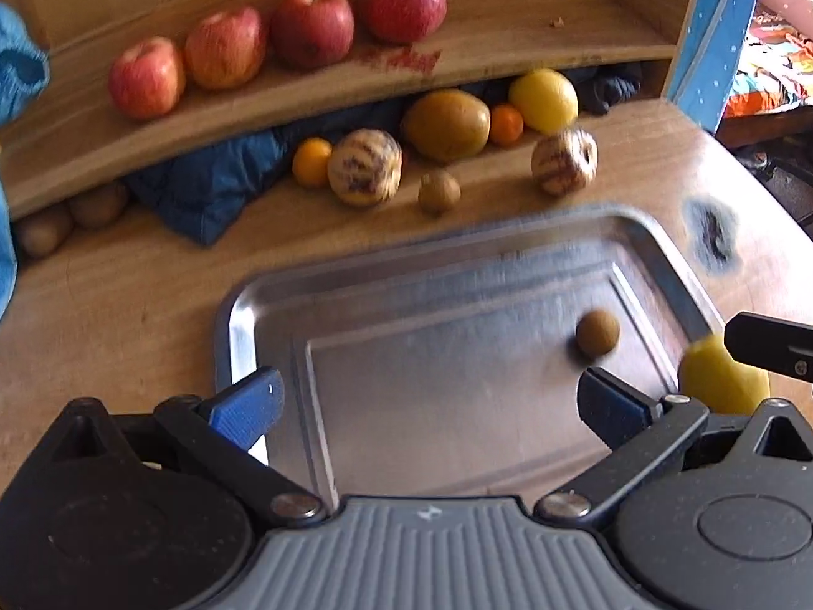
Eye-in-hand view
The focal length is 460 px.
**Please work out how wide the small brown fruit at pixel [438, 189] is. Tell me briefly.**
Just about 2.9cm.

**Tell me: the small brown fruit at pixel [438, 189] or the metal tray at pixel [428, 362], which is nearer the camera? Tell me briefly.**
The metal tray.

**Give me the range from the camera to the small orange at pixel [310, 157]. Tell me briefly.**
About 32.7cm from the camera.

